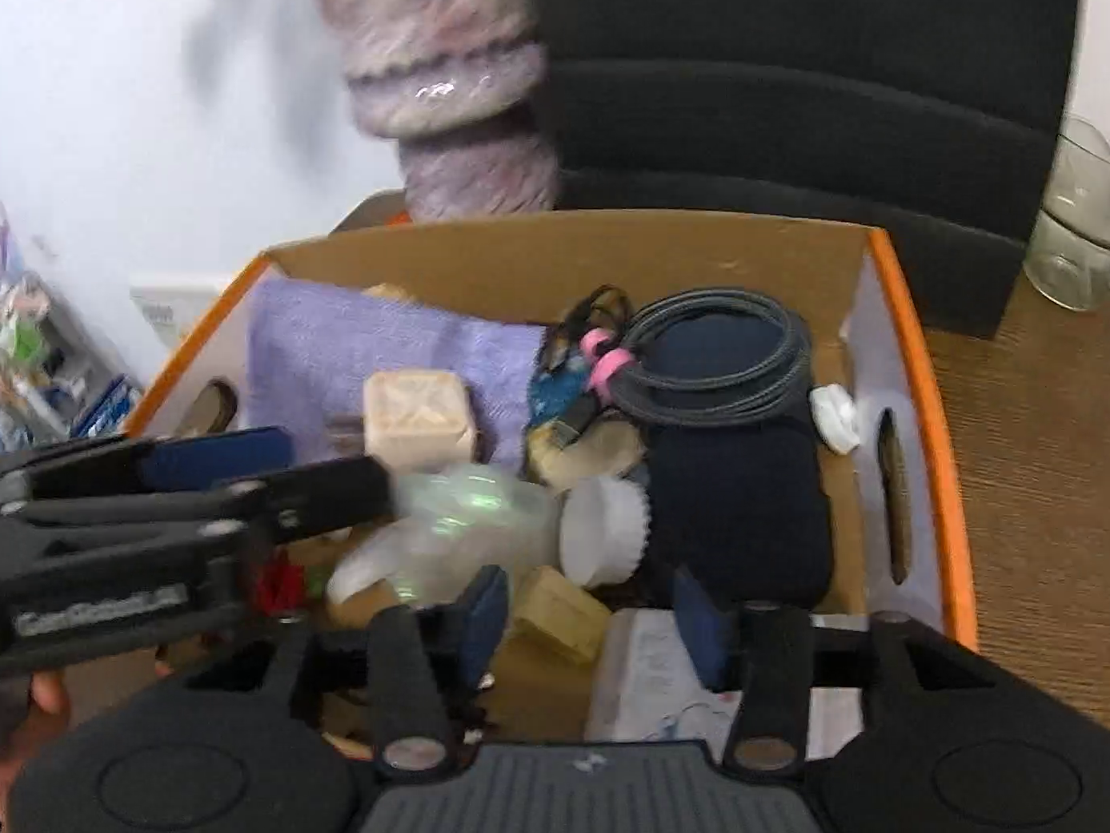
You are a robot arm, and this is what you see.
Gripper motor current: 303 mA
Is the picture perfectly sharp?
No, parts of it look blurry, including the gripper on the left.
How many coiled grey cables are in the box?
There is one coiled grey cable.
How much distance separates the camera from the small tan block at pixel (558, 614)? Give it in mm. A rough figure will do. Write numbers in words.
one hundred eighty-three millimetres
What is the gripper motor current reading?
303 mA
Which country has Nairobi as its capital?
Kenya
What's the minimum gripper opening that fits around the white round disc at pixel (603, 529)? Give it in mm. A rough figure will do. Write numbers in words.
thirty millimetres
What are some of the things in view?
Cardboard box, purple cloth, coiled cable, dark pouch, plug adapter, gripper
